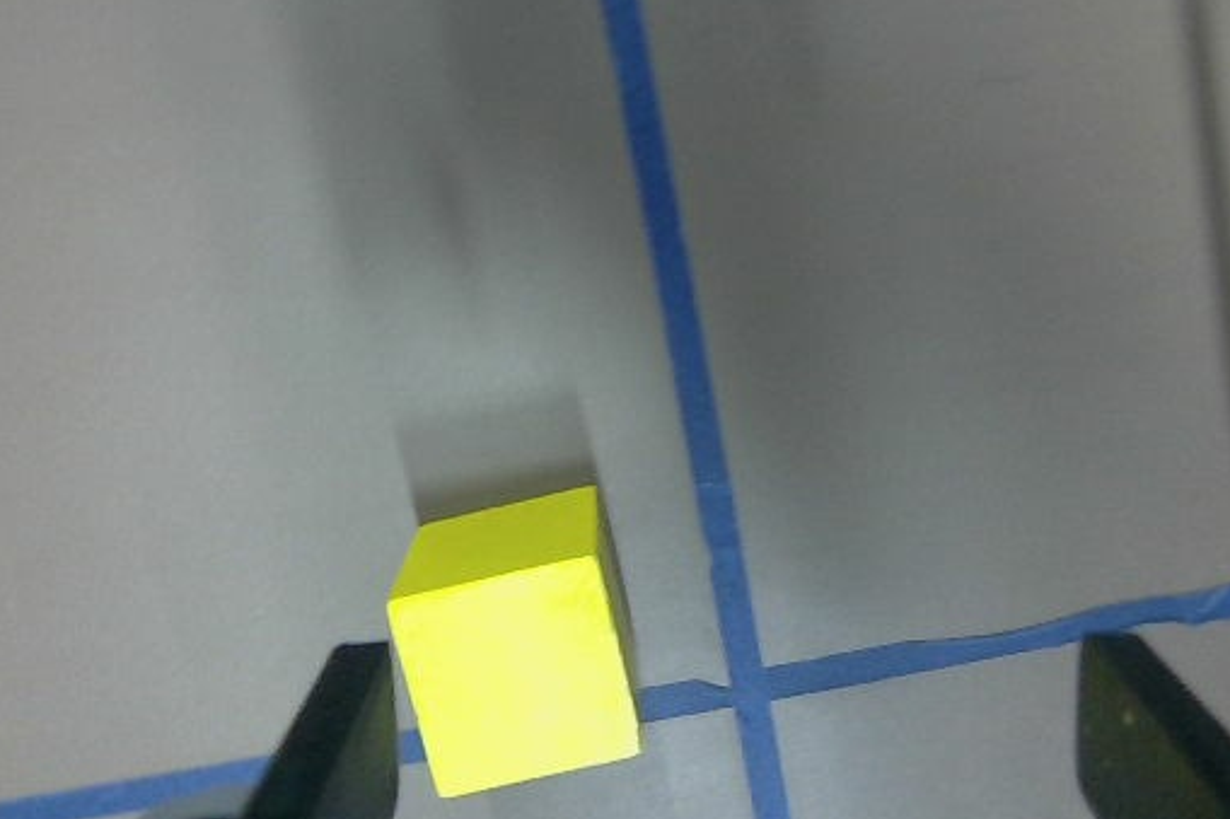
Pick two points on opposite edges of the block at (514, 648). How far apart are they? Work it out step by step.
Real size ≈ 6.7 cm
Edge pixels: (483, 510), (543, 774)
Size in the image = √((543 - 483)² + (774 - 510)²) = 271 px
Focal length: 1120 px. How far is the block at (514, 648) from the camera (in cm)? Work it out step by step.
Depth = focal length × real size / size in the image = 1120 × 6.7 / 271 = 27.7 cm
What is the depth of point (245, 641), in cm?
30.6
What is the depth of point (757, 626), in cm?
31.2
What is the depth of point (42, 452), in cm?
29.7
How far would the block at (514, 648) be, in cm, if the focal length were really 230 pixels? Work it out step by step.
Depth = focal length × real size / size in the image = 230 × 6.7 / 271 = 5.7 cm
